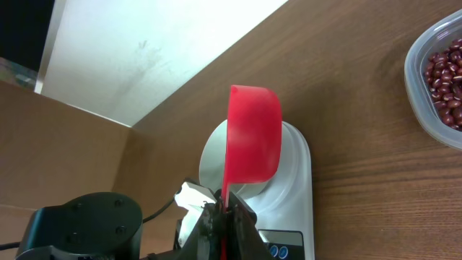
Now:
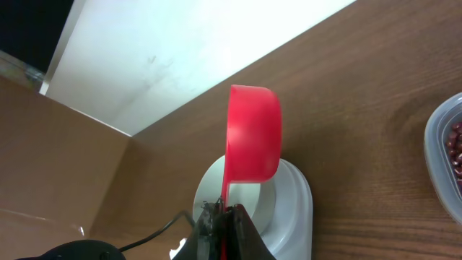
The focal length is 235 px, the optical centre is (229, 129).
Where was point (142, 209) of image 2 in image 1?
[150, 192]
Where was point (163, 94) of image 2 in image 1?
[157, 80]
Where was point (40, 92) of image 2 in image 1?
[35, 90]
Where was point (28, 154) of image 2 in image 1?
[32, 153]
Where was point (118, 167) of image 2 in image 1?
[122, 157]
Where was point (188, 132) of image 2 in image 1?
[186, 113]
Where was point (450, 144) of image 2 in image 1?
[427, 73]
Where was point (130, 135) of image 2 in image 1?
[129, 126]
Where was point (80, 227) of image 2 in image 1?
hidden
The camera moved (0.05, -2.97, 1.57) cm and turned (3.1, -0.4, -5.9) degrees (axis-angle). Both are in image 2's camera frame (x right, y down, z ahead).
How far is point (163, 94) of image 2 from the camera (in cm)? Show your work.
Match in image 1: (157, 80)
Lens distortion: small
Corrected for the turn = (157, 80) rotated by (-3.1, 0.4, 5.9) degrees = (164, 86)
Shift in y = 86 − 94 = -8 px, too small to triangulate
Estimated depth ≈ 77.3 cm
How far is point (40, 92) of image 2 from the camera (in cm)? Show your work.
Match in image 1: (35, 90)
Lens distortion: small
Corrected for the turn = (35, 90) rotated by (-3.1, 0.4, 5.9) degrees = (44, 84)
Shift in y = 84 − 92 = -8 px, too small to triangulate
Estimated depth ≈ 90.9 cm
